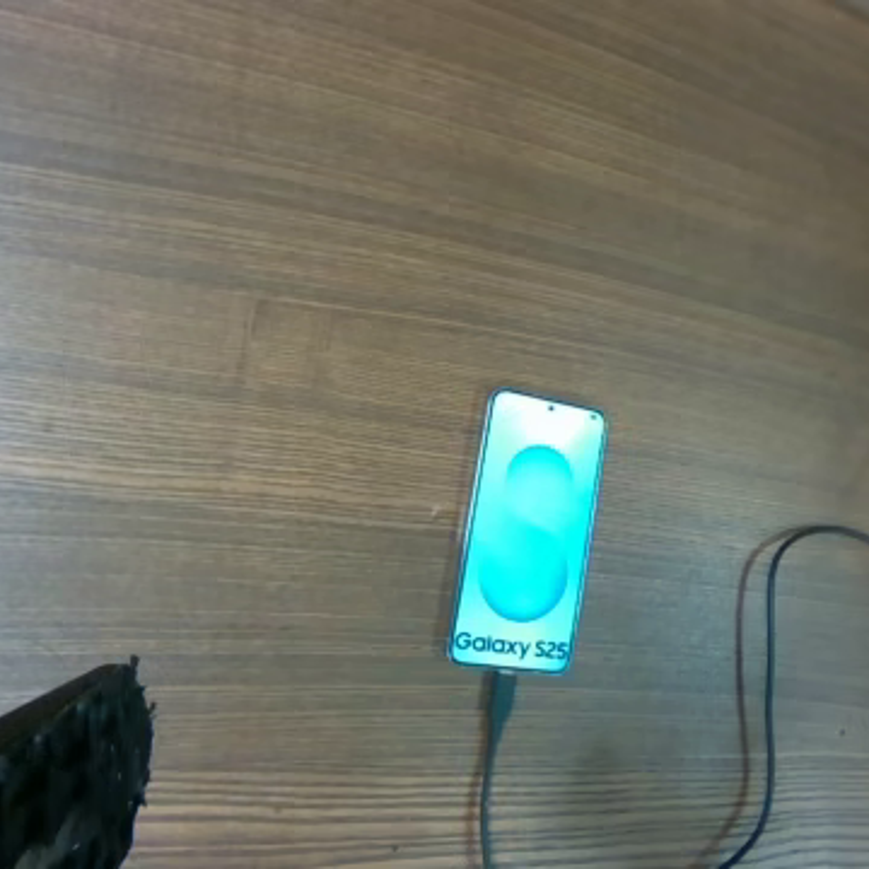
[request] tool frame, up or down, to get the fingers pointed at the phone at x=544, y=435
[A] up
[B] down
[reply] [B]
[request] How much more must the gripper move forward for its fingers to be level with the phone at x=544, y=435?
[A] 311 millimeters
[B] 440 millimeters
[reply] [A]
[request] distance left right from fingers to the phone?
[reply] right by 9 millimeters
